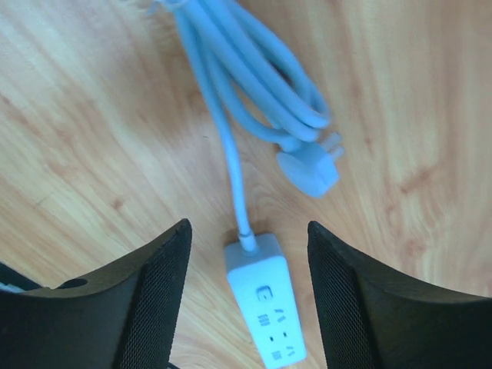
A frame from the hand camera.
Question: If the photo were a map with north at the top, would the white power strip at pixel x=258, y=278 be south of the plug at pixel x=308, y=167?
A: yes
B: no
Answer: A

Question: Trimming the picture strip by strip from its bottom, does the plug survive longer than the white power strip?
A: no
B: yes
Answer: B

